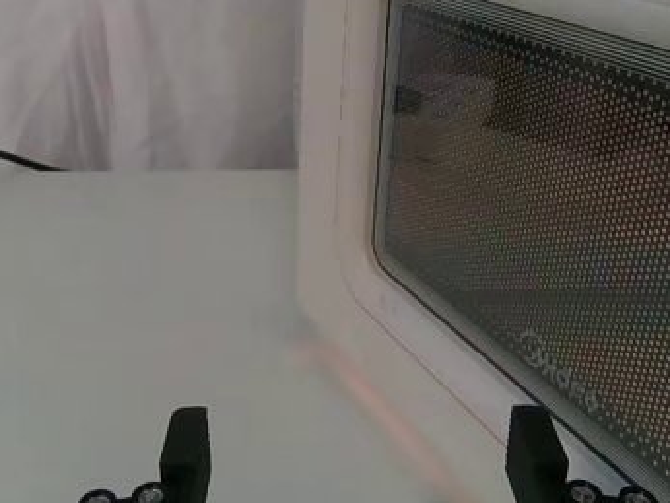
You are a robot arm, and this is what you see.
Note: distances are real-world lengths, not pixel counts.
How far from the point at (63, 309) is the point at (575, 432)?
28.9 centimeters
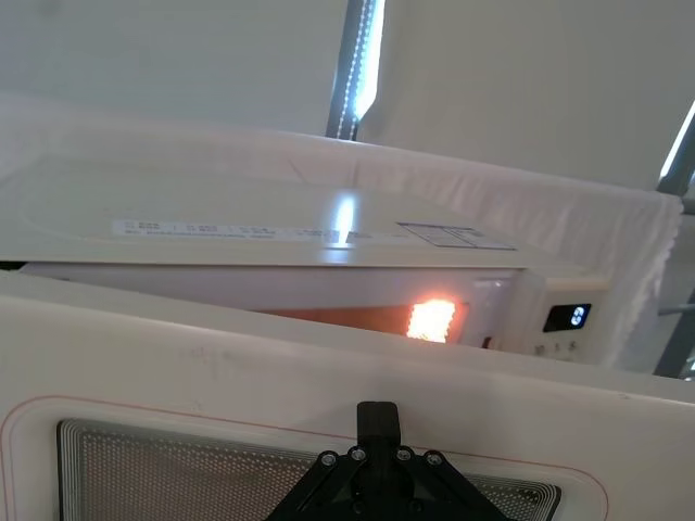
How far from the point at (539, 227) is the point at (356, 111)?
42.2 centimeters
